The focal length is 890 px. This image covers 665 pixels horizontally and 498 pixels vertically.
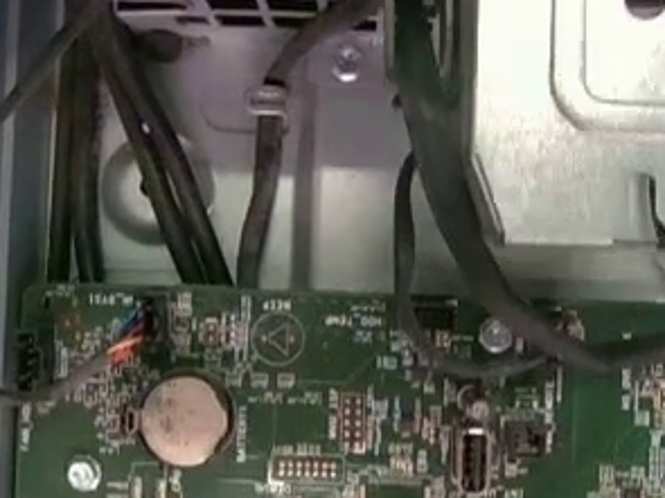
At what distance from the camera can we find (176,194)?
220 millimetres

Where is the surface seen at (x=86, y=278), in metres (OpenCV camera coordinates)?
(-0.061, 0.007, 0.224)

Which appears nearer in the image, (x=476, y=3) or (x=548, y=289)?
(x=476, y=3)

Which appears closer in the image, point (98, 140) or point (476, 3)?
point (476, 3)

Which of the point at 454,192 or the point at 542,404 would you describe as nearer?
the point at 454,192

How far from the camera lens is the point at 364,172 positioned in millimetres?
224

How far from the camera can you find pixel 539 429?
0.206 m

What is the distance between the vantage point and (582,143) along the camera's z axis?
0.126 meters

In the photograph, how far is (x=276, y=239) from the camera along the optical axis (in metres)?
0.225

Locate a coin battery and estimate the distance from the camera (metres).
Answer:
(183, 415), 0.204 metres

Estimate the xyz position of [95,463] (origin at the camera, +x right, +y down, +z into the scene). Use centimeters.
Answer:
(-5.5, 5.0, 21.0)

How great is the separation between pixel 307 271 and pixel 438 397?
0.045 metres

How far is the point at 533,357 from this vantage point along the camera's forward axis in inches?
8.18

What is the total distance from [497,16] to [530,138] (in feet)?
0.060

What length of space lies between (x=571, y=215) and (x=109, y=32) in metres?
0.130

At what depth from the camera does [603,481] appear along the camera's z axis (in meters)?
0.206

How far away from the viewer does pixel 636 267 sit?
0.218 metres

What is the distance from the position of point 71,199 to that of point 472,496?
123mm
